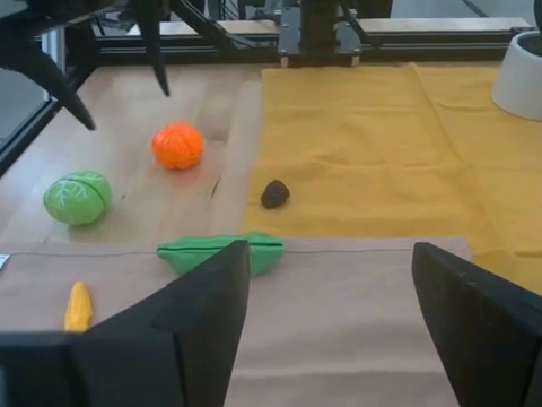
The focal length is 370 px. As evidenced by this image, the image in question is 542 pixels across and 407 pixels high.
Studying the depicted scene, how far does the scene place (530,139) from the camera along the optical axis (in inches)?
15.61

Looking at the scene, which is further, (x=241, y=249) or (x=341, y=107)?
(x=341, y=107)

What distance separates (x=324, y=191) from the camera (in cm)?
35.7

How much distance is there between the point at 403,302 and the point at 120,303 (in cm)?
21.2

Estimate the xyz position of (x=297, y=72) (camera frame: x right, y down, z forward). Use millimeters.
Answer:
(40, -193, 541)

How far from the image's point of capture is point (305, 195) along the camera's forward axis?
35.6cm

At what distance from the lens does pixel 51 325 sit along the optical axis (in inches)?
10.85

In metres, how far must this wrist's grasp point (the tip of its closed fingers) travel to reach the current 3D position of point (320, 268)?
0.190

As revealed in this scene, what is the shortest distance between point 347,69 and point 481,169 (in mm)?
263

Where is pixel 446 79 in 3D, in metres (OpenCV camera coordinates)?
(0.251, -0.177, 0.505)

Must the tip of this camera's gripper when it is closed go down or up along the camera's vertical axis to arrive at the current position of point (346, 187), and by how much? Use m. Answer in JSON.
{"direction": "up", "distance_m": 0.034}

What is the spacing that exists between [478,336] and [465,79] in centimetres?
53.3

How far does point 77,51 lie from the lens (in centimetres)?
56.7

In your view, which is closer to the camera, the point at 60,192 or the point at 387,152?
the point at 60,192

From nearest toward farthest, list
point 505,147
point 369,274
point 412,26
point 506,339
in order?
1. point 506,339
2. point 369,274
3. point 505,147
4. point 412,26

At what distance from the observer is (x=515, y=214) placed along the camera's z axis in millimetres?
320

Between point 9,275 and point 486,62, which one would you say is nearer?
point 9,275

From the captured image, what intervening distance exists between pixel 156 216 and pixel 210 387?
288 millimetres

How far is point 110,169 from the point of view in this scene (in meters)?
0.405

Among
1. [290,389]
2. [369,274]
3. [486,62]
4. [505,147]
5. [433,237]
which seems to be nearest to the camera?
[290,389]

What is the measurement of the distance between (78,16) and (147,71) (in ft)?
0.926

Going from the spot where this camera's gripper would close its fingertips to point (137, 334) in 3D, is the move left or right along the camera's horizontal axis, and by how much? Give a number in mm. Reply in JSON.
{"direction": "left", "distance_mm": 40}

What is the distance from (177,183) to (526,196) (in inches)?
13.51

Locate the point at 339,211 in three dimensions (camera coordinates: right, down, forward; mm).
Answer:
(63, 8, 336)

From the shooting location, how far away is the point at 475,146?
0.394 m

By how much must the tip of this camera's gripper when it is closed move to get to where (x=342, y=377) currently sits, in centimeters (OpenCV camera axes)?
(2.7, 9.3, 12.4)

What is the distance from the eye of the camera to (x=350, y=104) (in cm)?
47.1
